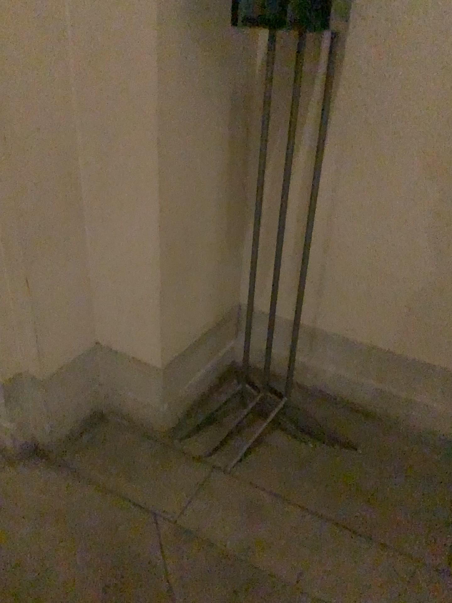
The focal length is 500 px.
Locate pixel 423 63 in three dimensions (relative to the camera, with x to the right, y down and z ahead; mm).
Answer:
(606, -705, 1521)

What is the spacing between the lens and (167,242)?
1.60m

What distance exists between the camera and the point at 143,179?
1.48 meters

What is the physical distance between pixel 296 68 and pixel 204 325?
101cm

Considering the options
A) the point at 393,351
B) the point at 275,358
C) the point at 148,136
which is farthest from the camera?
the point at 275,358

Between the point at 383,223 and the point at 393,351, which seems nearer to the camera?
the point at 383,223

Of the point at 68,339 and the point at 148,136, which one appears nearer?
the point at 148,136

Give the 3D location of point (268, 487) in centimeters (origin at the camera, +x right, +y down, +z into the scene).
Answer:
(15, 67, 172)

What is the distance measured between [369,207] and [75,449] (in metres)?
1.39

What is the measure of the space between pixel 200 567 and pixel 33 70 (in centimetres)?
147

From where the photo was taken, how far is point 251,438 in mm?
1917

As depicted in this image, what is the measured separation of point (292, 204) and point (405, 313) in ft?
1.95

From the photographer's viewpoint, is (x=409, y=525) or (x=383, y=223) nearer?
(x=409, y=525)

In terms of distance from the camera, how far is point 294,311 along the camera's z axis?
70.2 inches

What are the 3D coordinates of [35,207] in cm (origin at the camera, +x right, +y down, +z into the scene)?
(-56, -26, 147)

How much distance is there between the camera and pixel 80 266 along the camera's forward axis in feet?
5.66

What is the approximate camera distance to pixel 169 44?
1.31 m

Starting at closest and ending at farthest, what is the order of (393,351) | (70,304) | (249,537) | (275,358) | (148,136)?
(148,136)
(249,537)
(70,304)
(393,351)
(275,358)

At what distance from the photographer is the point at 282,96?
1.57 metres

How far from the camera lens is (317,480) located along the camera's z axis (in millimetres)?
1763

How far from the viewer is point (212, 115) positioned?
5.35ft

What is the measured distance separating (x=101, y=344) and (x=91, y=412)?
11.7 inches

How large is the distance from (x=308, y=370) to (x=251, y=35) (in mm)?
1335
